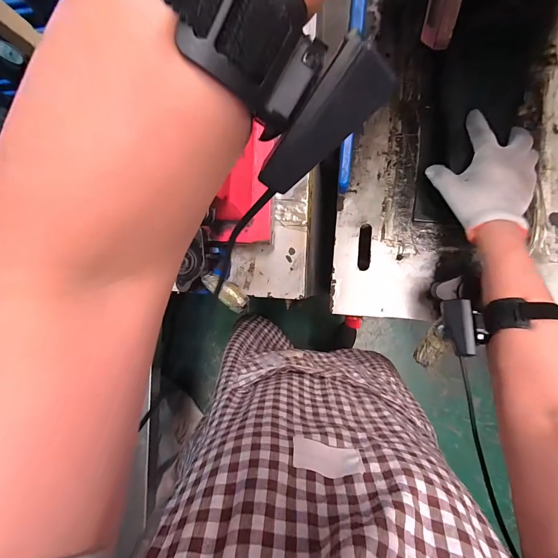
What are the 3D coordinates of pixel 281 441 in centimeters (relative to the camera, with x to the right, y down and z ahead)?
(0.2, 13.6, 24.7)

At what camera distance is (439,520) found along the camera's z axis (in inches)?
7.86

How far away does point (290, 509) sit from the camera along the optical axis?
7.87 inches

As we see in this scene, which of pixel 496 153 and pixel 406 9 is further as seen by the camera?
pixel 406 9

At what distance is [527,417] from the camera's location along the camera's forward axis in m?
0.281

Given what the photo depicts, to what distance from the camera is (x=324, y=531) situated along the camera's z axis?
0.636 ft

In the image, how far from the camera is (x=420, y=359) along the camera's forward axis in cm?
42.9

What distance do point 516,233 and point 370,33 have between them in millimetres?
423

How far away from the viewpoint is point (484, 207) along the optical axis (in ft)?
1.263

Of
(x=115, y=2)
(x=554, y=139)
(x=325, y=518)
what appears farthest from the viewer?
(x=554, y=139)

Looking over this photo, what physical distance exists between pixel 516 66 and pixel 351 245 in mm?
383

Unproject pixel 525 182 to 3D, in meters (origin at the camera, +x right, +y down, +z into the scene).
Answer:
(0.328, -0.129, 0.394)

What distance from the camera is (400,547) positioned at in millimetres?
180

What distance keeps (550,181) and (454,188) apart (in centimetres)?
19.6

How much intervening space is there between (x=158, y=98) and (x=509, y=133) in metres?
0.495

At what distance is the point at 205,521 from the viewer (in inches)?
7.35

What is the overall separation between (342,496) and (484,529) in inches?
4.04

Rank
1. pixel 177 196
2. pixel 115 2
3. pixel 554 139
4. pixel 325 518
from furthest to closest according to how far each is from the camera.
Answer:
pixel 554 139, pixel 325 518, pixel 177 196, pixel 115 2

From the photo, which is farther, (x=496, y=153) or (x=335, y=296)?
(x=335, y=296)

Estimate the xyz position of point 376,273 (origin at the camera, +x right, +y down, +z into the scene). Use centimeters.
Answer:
(16.8, -0.9, 51.0)

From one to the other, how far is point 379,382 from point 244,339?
0.818 feet

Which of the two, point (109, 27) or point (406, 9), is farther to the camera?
point (406, 9)

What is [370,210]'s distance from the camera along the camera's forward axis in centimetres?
50.8
